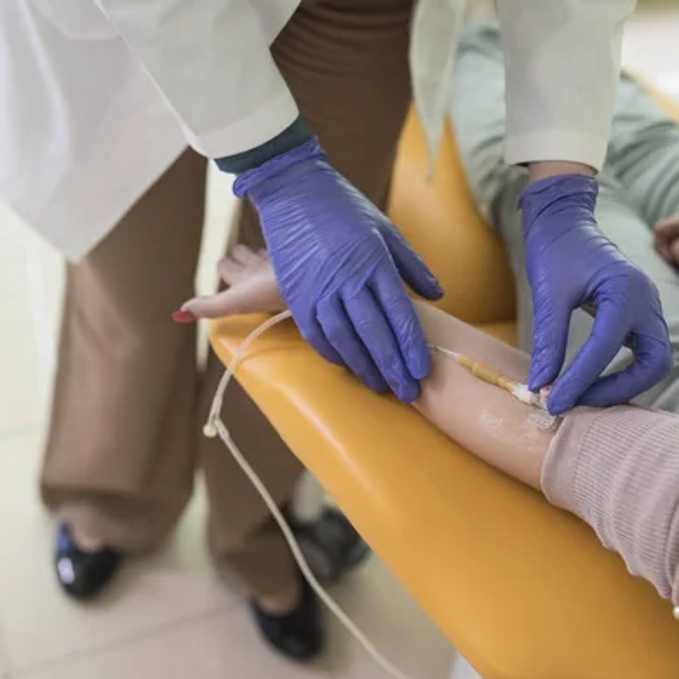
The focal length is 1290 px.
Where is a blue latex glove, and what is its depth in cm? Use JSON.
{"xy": [342, 268], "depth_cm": 96.9}
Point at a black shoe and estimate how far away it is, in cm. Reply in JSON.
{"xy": [295, 627], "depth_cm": 136.1}
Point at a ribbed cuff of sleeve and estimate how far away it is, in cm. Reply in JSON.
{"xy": [646, 484], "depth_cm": 89.2}
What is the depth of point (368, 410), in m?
0.99
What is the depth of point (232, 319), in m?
1.05
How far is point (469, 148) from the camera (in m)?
1.34
